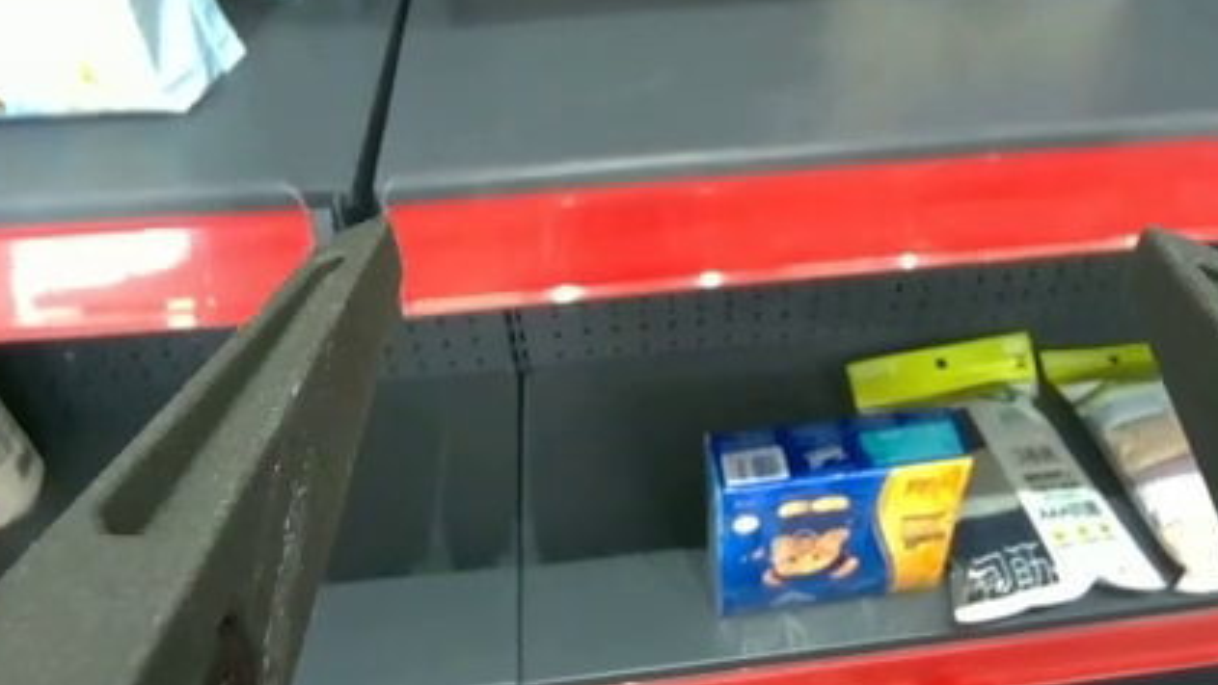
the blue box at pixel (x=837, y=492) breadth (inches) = 6.5
